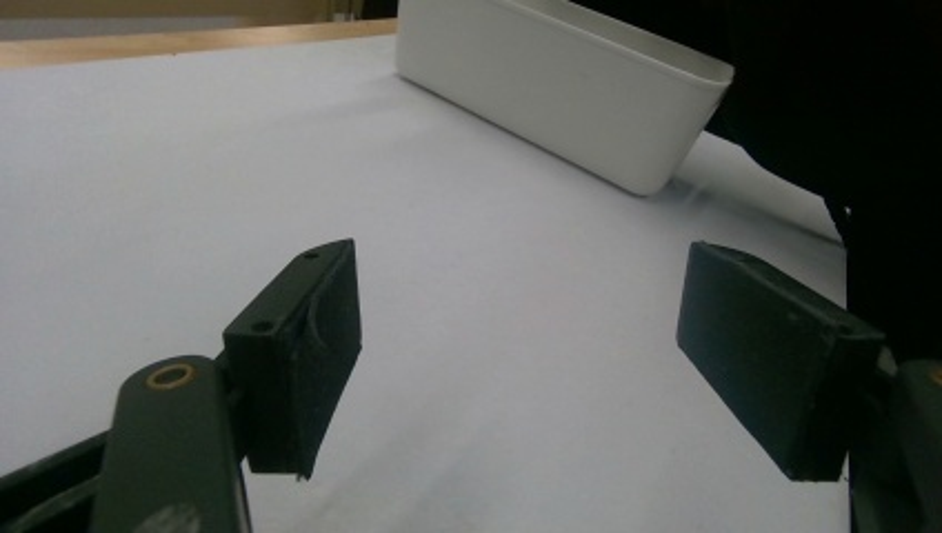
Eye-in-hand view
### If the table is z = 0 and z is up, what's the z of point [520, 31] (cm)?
Its height is 7.7 cm.

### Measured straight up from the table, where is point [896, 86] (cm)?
It's 11.8 cm up.

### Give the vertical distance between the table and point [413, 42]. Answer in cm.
Its height is 3.6 cm.

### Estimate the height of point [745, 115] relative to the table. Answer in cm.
Its height is 6.6 cm.

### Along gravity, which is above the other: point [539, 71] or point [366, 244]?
Point [539, 71] is higher.

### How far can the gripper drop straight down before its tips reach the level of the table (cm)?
I'd estimate 8.7 cm.

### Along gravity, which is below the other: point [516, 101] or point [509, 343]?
Point [509, 343] is lower.

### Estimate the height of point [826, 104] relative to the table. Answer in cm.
Its height is 9.5 cm.

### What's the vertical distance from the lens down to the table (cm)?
It's 15.9 cm up.

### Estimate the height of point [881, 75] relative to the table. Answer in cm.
It's 12.1 cm up.

